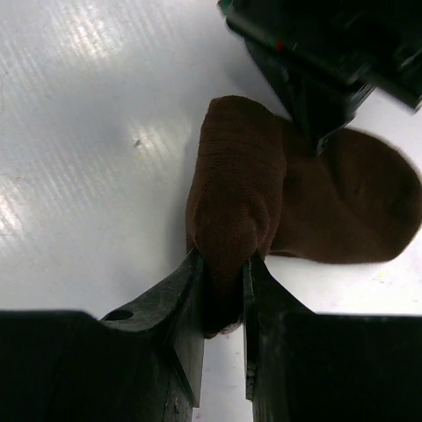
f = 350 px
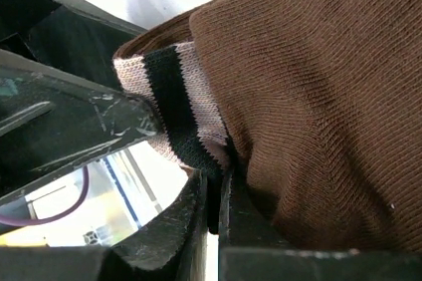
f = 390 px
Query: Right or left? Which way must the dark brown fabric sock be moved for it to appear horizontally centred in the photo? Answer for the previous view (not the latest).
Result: left
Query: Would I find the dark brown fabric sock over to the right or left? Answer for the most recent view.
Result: right
